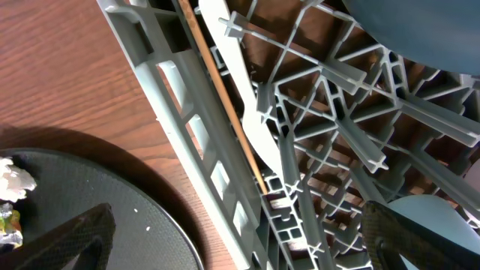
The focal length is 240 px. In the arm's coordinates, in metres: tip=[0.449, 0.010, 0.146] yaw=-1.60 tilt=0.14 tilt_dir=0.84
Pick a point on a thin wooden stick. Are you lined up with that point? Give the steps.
Thin wooden stick: pixel (189, 13)
Where the gripper would land: (253, 126)
Error right in the image ≈ -0.054 m
Error up in the image ≈ 0.090 m
Image right, in the arm's axes = (cos(yaw), sin(yaw)) = (cos(-1.60), sin(-1.60)) = (-0.029, -1.000)
Image up, in the arm's axes = (-sin(yaw), cos(yaw)) = (1.000, -0.029)
Move = error right × image right + error up × image up = -0.054 × (-0.029, -1.000) + 0.090 × (1.000, -0.029) = (0.092, 0.051) m
Goal = tip + move = (0.449, 0.010) + (0.092, 0.051) = (0.541, 0.061) m
Distance to move = √(0.092² + 0.051²) = 0.105 m
Lined up (within 0.02 m)? 0.105 ≥ 0.02, so no
